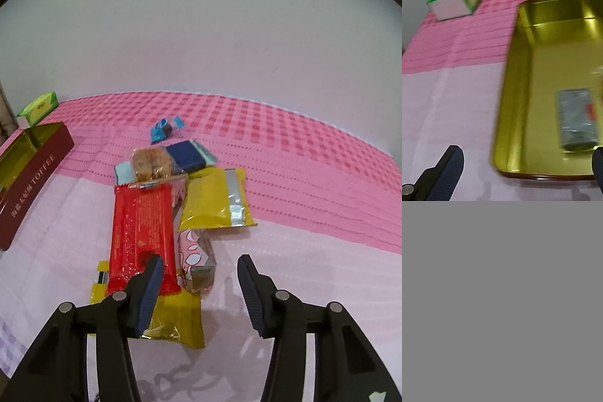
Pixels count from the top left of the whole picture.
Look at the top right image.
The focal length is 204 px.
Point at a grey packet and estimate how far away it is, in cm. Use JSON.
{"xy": [575, 118], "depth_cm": 18.7}
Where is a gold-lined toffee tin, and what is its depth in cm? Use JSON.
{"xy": [522, 81], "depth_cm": 25.1}
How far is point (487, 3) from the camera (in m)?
0.396
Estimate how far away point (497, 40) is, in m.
0.321
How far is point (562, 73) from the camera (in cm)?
25.0
